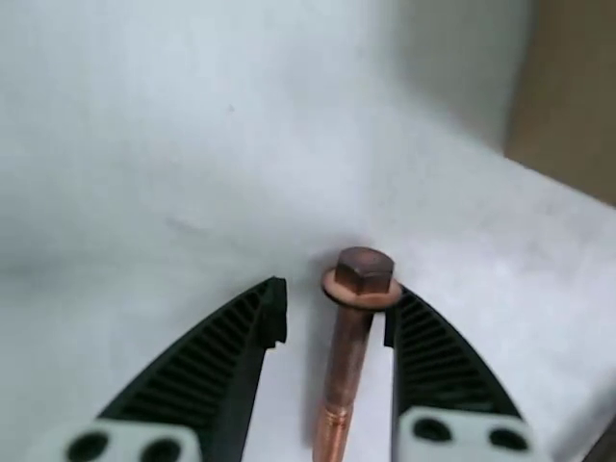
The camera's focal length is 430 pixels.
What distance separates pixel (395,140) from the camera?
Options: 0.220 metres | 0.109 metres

0.109 metres

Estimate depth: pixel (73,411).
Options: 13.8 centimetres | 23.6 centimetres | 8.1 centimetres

13.8 centimetres

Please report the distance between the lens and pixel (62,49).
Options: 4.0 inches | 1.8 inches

4.0 inches

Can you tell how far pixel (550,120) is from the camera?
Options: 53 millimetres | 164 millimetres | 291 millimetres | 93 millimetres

93 millimetres

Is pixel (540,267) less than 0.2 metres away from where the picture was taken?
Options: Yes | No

Yes

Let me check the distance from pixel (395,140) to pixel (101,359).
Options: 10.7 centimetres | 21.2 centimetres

10.7 centimetres

